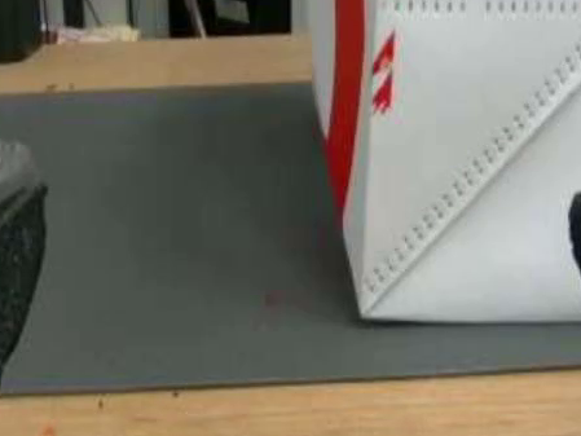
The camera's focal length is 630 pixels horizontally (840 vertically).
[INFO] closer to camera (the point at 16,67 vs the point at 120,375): The point at 120,375
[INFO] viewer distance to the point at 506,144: 24.2 centimeters
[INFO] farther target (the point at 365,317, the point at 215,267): The point at 215,267
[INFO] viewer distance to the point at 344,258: 31.5 centimeters
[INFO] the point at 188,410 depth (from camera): 22.7 centimeters
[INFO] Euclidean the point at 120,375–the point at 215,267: 7.8 centimeters
